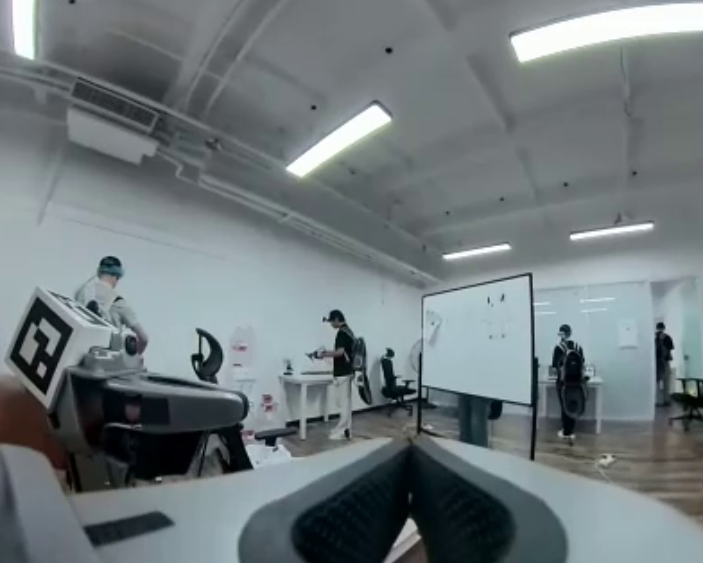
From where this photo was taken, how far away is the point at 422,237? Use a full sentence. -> From where the picture was taken, the point at 422,237 is about 18.0 ft away.
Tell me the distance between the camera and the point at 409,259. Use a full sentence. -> In this image, the depth of the point at 409,259 is roughly 18.1 ft.
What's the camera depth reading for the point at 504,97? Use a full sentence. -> The point at 504,97 lies at roughly 7.6 ft from the camera.
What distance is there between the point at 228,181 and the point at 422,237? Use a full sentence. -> Measured point to point, the point at 228,181 and the point at 422,237 are 12.3 ft apart.
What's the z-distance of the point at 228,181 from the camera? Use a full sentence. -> The point at 228,181 appears at a camera distance of 10.3 ft.
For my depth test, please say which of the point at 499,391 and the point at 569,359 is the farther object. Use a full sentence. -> Of the point at 499,391 and the point at 569,359, the one with the larger depth is the point at 569,359.
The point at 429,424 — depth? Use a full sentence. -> The photo places the point at 429,424 at a depth of 12.2 ft.
